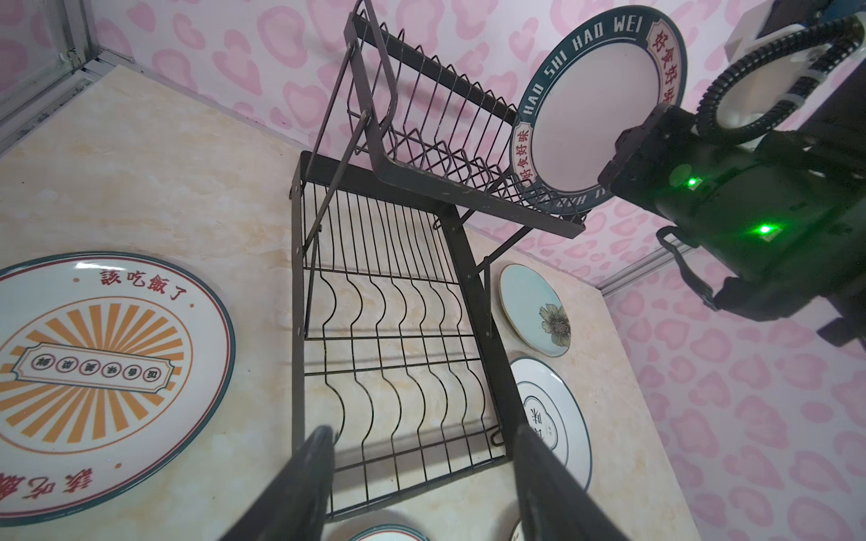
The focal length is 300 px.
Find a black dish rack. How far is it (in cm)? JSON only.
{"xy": [401, 373], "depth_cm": 40.8}
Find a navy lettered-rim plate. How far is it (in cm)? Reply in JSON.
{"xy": [573, 132], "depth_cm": 37.2}
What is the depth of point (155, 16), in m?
0.416
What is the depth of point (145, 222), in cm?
34.0
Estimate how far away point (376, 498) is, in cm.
31.5
